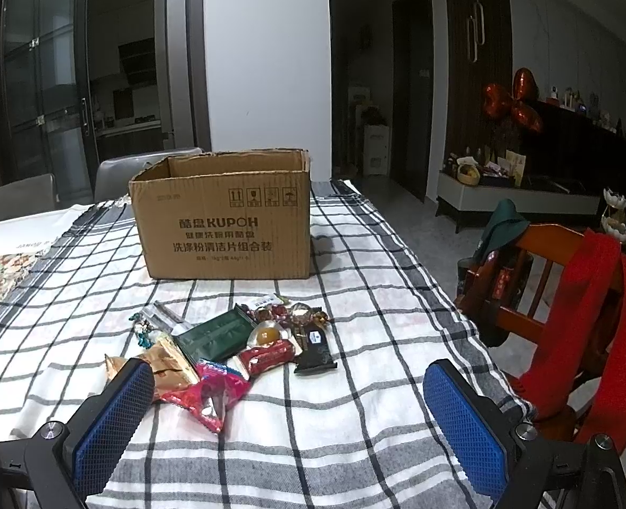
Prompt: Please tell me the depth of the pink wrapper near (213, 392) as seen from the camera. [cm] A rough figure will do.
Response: About 25 cm

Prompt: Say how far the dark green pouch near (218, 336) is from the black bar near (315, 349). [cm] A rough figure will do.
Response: About 10 cm

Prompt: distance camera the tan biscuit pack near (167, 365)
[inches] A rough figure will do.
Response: About 11 in

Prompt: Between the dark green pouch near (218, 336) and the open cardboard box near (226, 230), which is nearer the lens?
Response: The dark green pouch

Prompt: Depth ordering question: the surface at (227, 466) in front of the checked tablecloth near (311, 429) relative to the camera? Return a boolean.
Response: True

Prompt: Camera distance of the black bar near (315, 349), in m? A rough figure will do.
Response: About 0.31 m

